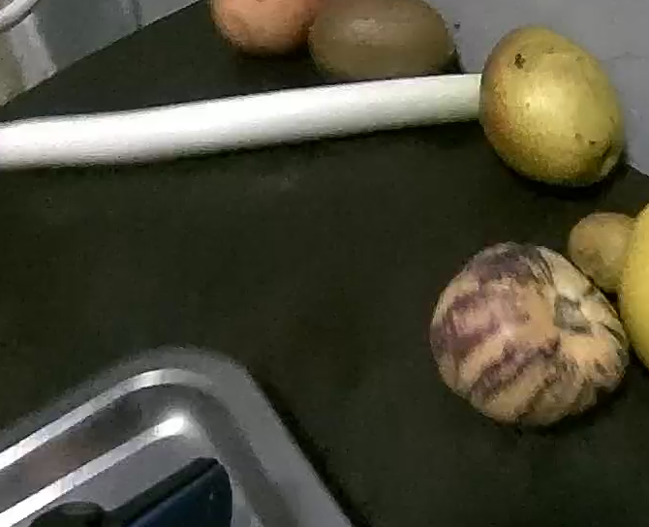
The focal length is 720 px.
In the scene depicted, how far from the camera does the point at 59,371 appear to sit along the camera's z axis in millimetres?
249

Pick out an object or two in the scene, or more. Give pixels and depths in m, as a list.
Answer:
- white tube (231,125): 0.298 m
- yellow-green fruit (551,106): 0.238 m
- metal tray (261,425): 0.200 m
- kiwi (384,35): 0.298 m
- dark bench (164,299): 0.263 m

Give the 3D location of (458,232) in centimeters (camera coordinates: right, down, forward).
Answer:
(4.9, -1.1, 26.1)

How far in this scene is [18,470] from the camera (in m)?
0.21

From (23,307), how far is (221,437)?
0.386 feet

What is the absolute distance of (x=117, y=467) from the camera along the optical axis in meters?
0.21

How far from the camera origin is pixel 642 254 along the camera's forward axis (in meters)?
0.18

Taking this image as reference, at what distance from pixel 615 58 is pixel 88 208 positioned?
0.747 feet

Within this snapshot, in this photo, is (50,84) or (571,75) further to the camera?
(50,84)

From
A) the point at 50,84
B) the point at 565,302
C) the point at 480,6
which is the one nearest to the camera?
the point at 565,302

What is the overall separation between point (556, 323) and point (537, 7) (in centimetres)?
15.4

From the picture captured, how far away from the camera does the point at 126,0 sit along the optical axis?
643 millimetres

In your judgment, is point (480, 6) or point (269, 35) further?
point (269, 35)

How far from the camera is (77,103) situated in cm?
37.5

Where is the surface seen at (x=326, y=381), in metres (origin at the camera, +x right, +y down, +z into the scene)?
(0.000, 0.037, 0.227)

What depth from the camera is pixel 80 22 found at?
2.117 feet

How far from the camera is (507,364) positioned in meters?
0.17

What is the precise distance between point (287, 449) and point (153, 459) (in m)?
0.05
